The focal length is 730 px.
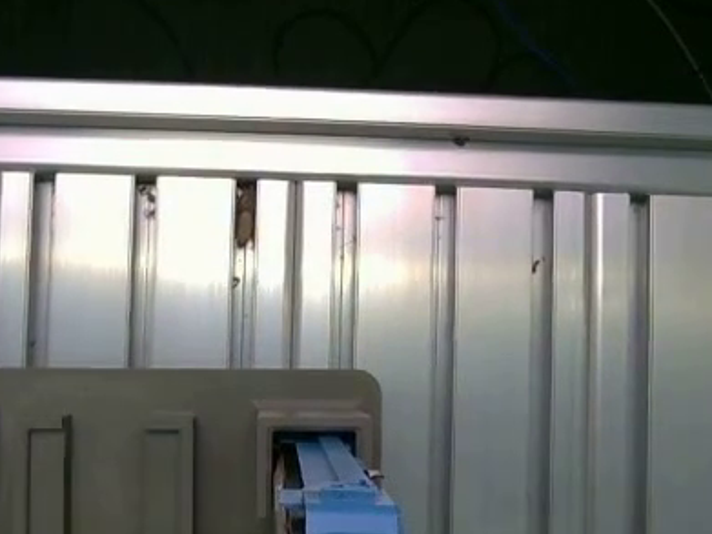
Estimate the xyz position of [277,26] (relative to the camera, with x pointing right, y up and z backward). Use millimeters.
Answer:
(-123, 372, -1143)

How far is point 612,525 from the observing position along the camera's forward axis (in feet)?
0.957

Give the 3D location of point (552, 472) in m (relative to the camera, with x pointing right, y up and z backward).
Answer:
(0.078, -0.082, -0.291)

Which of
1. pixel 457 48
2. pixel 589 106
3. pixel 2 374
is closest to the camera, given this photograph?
pixel 2 374

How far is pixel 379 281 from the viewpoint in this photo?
29.1 cm

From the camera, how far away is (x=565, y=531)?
0.290 metres

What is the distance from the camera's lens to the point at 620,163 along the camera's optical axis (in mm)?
308

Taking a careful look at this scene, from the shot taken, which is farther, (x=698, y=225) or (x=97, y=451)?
(x=698, y=225)

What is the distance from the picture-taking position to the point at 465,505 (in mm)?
285

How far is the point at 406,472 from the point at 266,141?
0.143 m

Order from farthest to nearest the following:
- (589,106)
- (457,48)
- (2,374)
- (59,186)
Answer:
(457,48) → (589,106) → (59,186) → (2,374)

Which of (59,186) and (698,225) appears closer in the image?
(59,186)

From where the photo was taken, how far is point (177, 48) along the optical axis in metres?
1.122

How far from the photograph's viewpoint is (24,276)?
0.274 metres

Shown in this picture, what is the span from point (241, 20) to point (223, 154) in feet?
3.024

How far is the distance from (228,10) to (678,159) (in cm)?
95.8

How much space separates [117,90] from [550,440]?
0.730 ft

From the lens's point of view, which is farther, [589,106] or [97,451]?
[589,106]

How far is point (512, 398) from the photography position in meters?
0.293

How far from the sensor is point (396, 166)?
29.7 cm

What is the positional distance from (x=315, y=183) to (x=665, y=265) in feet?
0.481

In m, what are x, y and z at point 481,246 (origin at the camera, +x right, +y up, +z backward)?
(0.050, 0.008, -0.298)

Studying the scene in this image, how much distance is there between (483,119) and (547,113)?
0.027 m
